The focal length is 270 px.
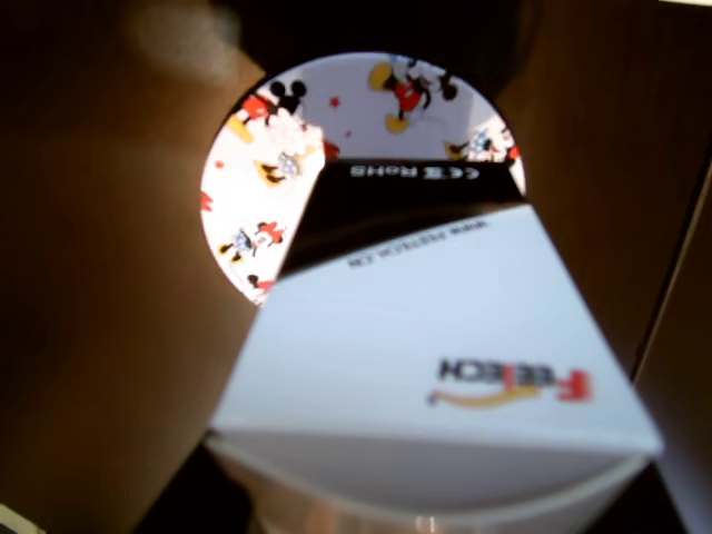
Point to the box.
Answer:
(445,345)

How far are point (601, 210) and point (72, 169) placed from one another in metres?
0.23

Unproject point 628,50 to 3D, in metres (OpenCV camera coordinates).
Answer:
(0.105, -0.081, 0.099)

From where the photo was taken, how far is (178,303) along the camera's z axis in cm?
14.1

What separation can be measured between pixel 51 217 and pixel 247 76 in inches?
4.33

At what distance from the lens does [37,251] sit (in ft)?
0.42

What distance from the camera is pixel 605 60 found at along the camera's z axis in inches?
3.96

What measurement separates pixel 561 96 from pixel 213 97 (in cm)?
13.5

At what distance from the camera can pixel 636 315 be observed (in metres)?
0.15

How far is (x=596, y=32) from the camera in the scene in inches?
3.82

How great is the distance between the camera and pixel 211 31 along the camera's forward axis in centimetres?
9.6

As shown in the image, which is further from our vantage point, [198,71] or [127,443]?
[127,443]

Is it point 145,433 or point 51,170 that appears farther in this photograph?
point 145,433

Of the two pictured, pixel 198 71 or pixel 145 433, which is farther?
pixel 145 433

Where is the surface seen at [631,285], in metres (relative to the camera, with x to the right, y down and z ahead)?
(0.145, 0.009, 0.139)

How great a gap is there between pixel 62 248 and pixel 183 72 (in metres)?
0.10

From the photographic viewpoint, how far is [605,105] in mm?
107

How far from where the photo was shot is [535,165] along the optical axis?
115mm
